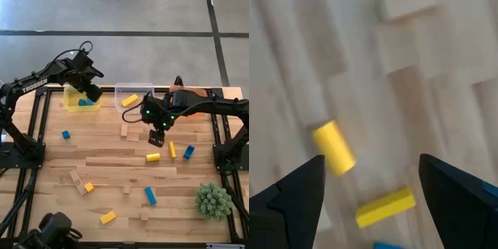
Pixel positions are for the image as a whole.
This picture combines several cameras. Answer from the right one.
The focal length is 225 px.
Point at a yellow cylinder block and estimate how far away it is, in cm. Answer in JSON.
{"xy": [334, 147], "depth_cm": 27.0}
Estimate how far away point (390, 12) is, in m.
0.257
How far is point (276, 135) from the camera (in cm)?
29.9
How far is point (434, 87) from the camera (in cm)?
27.5
